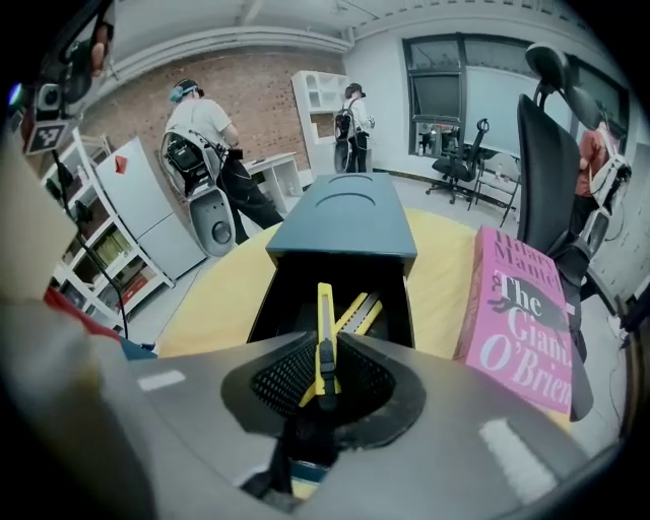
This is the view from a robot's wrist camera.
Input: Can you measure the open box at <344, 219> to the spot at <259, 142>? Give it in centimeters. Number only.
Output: 255.8
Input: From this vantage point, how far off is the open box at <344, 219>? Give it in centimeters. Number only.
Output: 17.6
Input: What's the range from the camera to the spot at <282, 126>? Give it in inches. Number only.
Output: 74.4
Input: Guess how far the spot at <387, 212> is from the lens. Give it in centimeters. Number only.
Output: 17.7
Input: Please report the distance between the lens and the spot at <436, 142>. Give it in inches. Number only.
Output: 76.0
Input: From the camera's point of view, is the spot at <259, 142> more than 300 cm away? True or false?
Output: false
